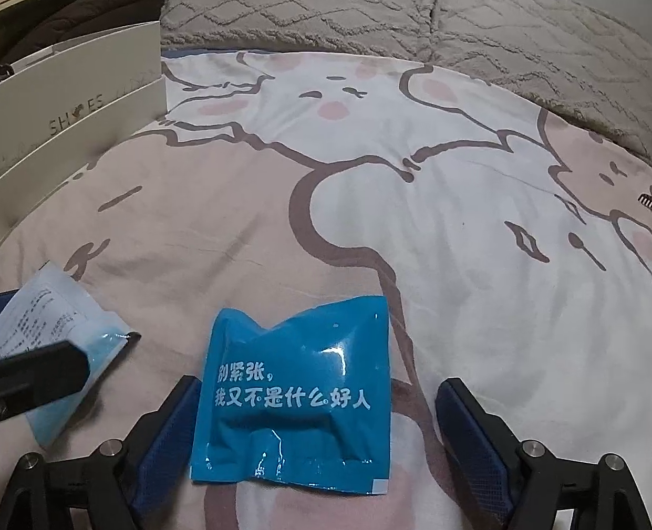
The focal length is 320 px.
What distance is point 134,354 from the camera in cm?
10.7

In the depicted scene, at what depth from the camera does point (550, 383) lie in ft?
0.347

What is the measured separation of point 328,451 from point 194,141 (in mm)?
250

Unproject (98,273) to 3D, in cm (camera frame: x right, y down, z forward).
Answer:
(-11.6, 0.2, 13.7)

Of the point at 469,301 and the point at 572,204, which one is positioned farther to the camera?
the point at 572,204

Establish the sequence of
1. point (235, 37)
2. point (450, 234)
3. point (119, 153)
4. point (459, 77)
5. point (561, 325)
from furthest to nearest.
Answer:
point (235, 37), point (459, 77), point (119, 153), point (450, 234), point (561, 325)

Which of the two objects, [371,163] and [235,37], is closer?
[371,163]

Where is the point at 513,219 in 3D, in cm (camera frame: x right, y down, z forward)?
(11.9, -3.1, 18.1)

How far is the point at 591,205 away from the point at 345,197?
24.1 centimetres

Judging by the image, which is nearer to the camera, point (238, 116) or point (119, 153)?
point (119, 153)

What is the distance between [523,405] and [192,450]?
12.0 centimetres

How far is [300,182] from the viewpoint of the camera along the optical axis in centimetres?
18.9

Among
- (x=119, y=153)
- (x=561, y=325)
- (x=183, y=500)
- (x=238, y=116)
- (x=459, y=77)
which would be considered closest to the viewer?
(x=183, y=500)

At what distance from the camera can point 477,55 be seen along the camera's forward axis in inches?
20.05

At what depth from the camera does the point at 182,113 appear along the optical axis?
0.989 ft

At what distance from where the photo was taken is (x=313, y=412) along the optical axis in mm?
84

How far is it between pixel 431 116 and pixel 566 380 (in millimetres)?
272

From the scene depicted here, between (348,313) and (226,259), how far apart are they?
0.069 meters

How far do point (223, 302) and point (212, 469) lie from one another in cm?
6.7

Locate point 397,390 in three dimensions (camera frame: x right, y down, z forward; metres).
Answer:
(0.024, 0.042, 0.103)

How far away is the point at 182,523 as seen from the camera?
6.5 cm

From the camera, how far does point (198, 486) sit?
75 millimetres

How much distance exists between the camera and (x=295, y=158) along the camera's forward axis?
21.0 centimetres
